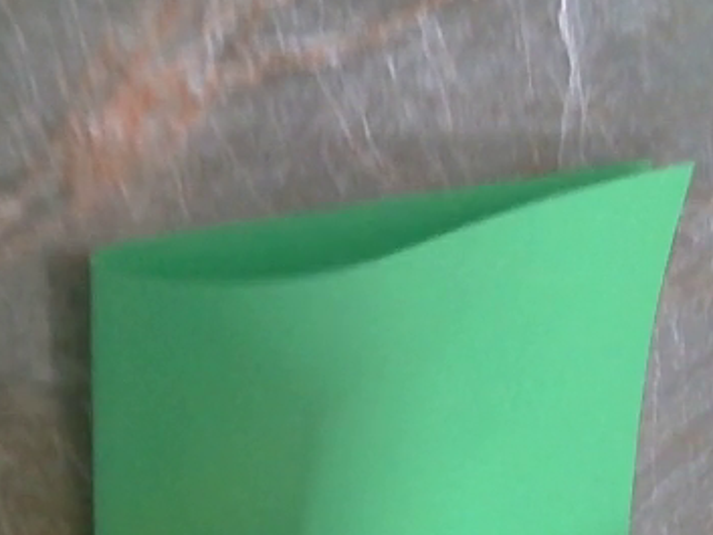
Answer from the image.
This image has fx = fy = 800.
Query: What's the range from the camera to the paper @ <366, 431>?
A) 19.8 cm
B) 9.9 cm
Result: B)
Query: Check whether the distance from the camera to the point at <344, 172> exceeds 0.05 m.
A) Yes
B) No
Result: A)
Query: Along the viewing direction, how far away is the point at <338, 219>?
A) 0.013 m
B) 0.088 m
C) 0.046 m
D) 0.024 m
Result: B)
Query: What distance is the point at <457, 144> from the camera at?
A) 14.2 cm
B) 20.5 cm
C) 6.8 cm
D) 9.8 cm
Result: D)
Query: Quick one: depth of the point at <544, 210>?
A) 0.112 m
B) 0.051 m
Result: A)
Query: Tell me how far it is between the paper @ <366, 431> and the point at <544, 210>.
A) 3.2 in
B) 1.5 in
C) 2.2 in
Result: B)
